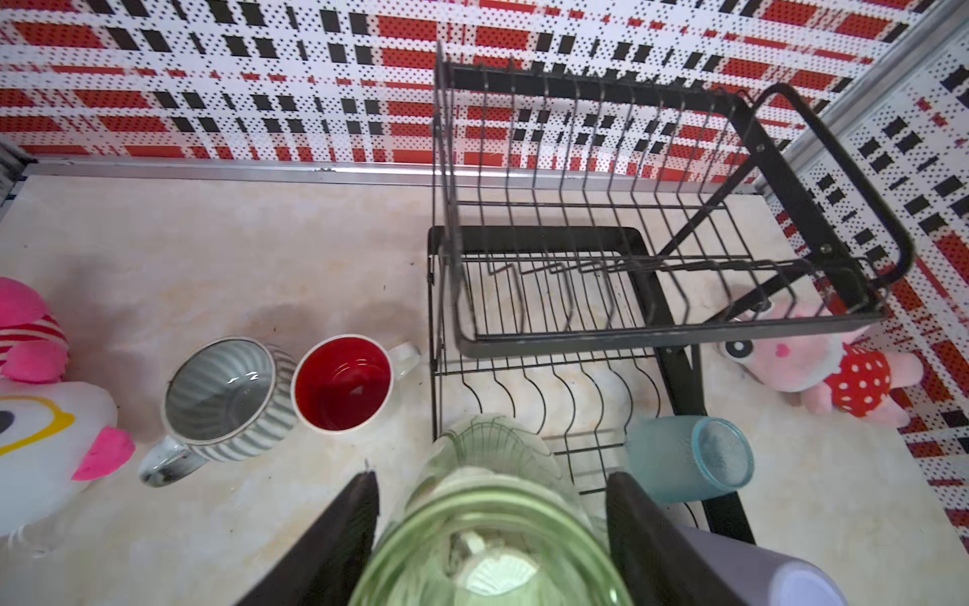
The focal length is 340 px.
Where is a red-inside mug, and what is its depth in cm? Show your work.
Location: (343, 384)
Edge pixels: (312, 348), (386, 404)
Apparent span = √((386 − 312)² + (404 − 348)²) = 93 px
Actual span ≈ 9.6 cm
Distance from the camera = focal length × actual span ÷ apparent span = 340 × 9.6 ÷ 93 = 35.1 cm
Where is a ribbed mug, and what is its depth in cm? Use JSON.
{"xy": [219, 398], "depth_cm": 32.5}
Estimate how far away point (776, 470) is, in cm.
41.3
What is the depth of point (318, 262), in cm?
43.1
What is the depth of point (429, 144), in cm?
54.6
